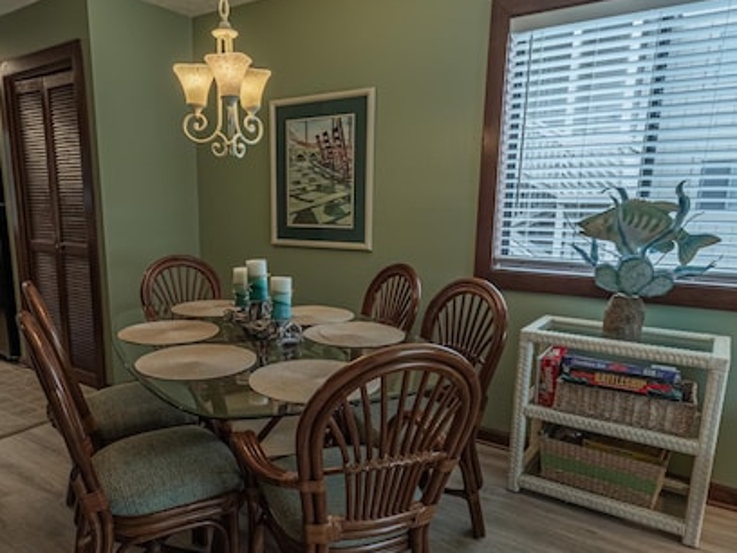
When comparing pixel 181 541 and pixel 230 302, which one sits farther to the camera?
pixel 230 302

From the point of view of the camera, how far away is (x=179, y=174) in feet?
11.5

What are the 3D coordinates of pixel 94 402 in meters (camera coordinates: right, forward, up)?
(-1.02, 1.88, -0.47)

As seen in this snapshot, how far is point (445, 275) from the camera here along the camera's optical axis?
2.82 m

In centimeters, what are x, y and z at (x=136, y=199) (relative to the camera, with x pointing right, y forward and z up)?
(-144, 323, 47)

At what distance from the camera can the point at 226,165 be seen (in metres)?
3.49

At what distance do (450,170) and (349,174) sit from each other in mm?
580

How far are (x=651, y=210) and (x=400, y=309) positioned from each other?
3.40 ft

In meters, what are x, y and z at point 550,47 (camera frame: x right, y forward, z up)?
(0.79, 2.57, 1.01)

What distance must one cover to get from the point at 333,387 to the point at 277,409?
330mm

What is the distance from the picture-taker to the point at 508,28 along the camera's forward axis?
101 inches

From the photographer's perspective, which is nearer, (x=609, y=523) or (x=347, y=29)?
(x=609, y=523)

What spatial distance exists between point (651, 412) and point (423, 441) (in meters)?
1.26

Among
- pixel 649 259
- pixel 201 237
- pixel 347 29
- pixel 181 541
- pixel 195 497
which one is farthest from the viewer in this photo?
pixel 201 237

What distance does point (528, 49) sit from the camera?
2.61 meters

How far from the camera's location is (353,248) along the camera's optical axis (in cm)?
308

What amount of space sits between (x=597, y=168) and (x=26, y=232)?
355cm

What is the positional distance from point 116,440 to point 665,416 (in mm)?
1977

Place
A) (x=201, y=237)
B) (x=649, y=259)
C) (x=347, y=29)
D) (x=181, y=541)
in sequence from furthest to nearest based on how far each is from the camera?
(x=201, y=237), (x=347, y=29), (x=649, y=259), (x=181, y=541)

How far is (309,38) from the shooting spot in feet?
10.2

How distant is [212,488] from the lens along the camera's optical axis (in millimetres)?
1455

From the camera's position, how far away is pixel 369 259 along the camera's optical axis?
9.98 feet

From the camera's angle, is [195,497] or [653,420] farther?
[653,420]
